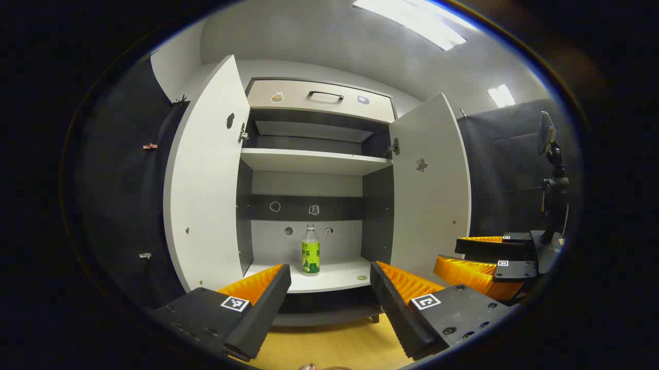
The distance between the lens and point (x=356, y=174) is 0.746 metres.
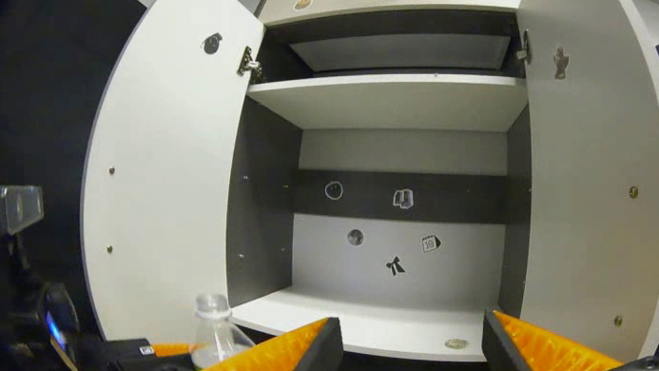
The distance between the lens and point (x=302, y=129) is 0.746 metres.
